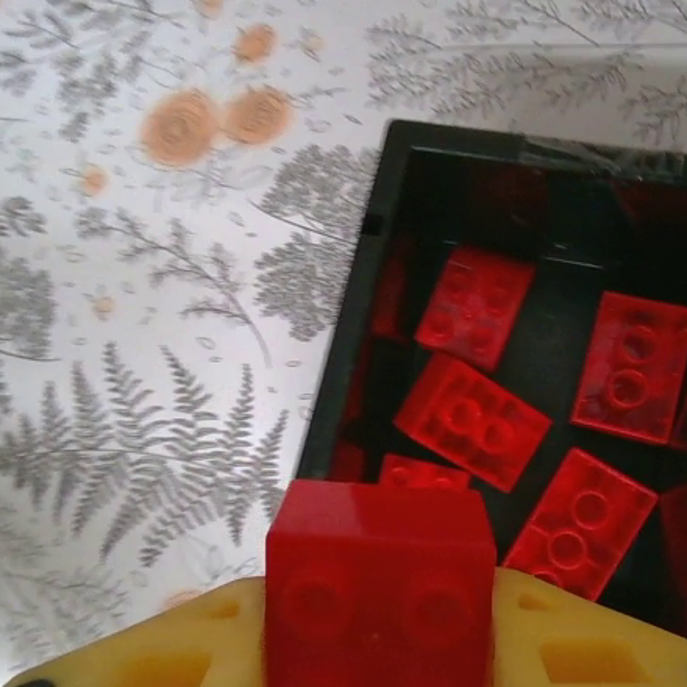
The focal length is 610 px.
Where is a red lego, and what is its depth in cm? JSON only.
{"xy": [380, 578], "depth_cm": 7.9}
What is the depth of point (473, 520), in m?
0.084
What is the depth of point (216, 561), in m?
0.264
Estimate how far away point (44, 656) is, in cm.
27.7
